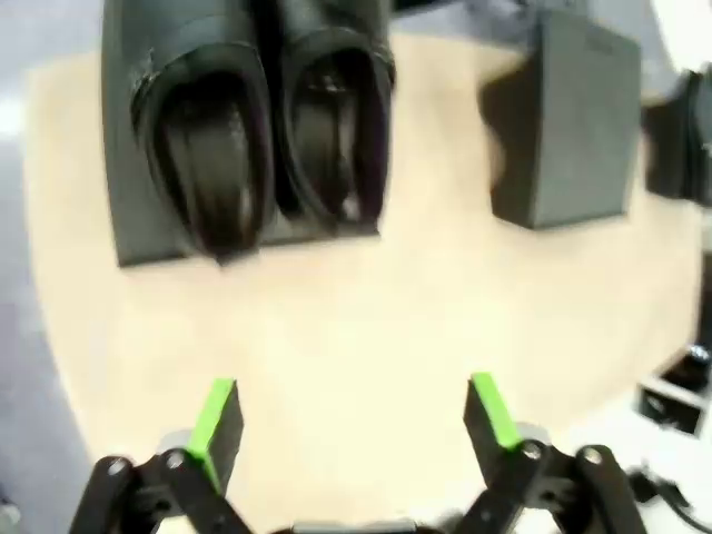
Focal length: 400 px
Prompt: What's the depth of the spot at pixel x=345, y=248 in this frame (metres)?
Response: 0.395 metres

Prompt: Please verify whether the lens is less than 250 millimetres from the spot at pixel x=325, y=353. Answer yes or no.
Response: No

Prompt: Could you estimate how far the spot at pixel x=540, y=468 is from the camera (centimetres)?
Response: 8.6 centimetres

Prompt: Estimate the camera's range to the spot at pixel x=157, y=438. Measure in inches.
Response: 13.5 inches

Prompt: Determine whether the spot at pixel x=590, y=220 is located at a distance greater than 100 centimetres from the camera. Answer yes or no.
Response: No

